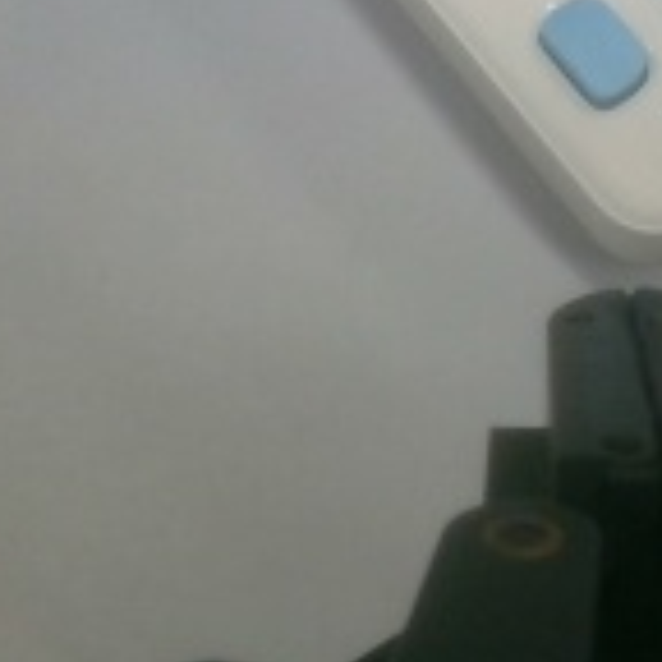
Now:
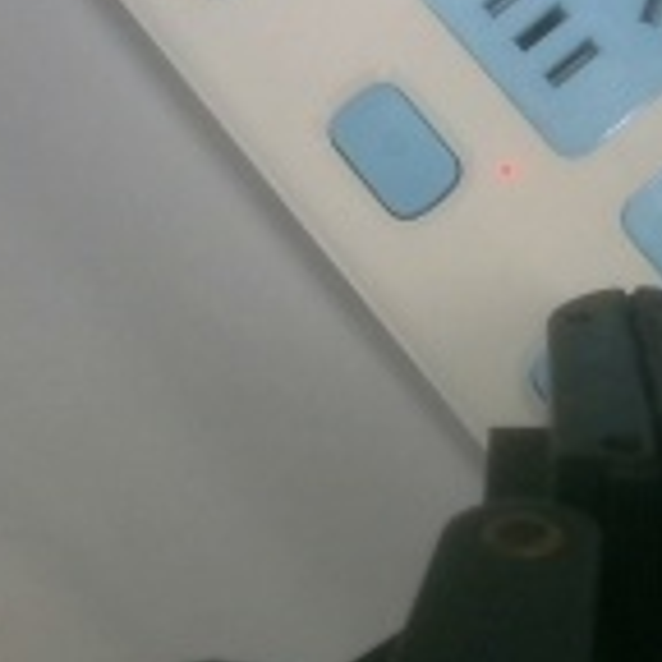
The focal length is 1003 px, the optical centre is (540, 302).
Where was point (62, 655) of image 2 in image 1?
[149, 309]
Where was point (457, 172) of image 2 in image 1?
out of view
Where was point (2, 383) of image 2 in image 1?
[104, 96]
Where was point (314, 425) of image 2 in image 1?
[360, 128]
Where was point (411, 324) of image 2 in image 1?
out of view
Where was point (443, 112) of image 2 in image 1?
out of view
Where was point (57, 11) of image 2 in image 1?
out of view
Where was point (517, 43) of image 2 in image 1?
out of view
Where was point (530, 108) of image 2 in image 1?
out of view
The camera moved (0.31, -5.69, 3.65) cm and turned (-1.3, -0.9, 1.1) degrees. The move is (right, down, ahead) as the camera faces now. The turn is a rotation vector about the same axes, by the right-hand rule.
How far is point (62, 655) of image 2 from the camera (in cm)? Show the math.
In image 1: (149, 309)
Lens distortion: small
With the camera's turn undone = (149, 309) rotated by (1.3, 0.9, -1.1) degrees = (167, 294)
Disparity in y = 294 - 655 = -361 px
Pixels from centre = 294 - 302 = -8 px
Depth = (focal length · move down - pixels from centre · move ahead) / disparity = (1003 · (-5.69) - (-8) · 3.65) / (-361) = (-5707.07 - (-29.2)) / (-361) = -5677.87 / (-361) = 15.7 cm
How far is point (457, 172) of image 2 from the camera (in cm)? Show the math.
In image 1: out of view, so can't triangulate
Estimated depth ≈ 13.1 cm
